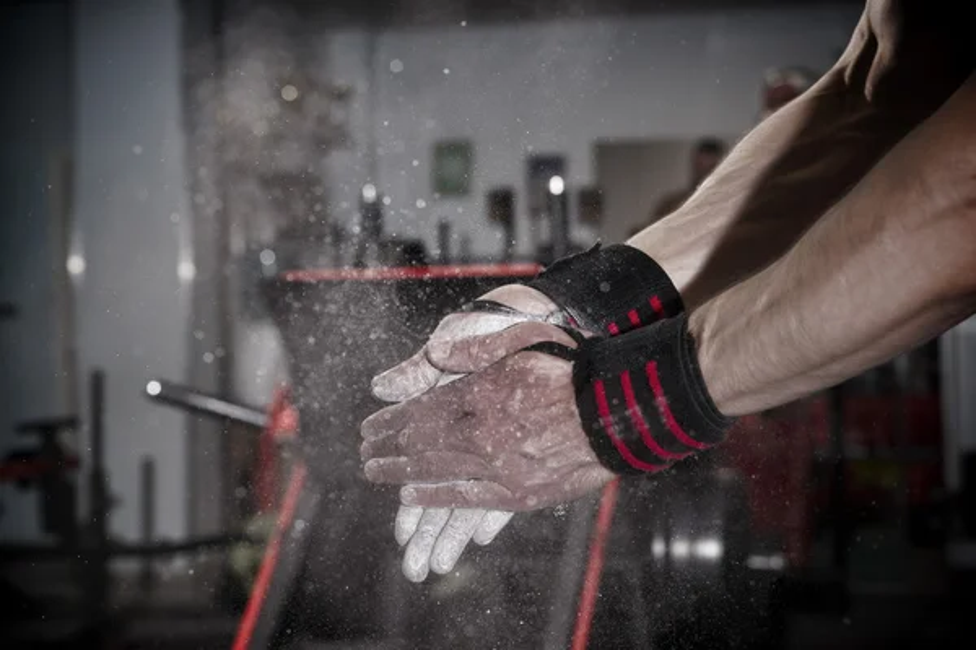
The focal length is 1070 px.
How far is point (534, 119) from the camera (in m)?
0.852
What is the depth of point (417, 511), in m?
0.789
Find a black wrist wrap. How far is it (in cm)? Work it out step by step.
Pixel: (644, 398)
Edges: (614, 337), (675, 460)
Size in pixels = sqrt((675 - 614)**2 + (460 - 337)**2) = 137 px
True size ~ 9.0 cm
Distance = focal length * true size / size in pixels = 1070 * 9.0 / 137 = 70.3 cm
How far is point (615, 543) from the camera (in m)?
0.846
